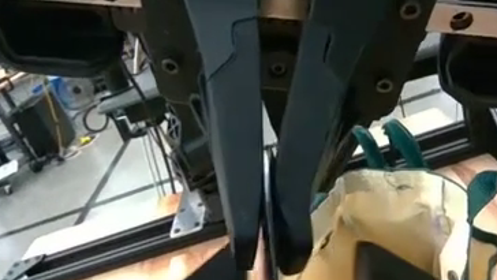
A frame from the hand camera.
Q: With respect to the gripper, is the bag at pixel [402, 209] located on the left or on the right?
A: Right
Q: The bag — how far ahead of the fingertips along the approach axis?
A: 26.0 centimeters
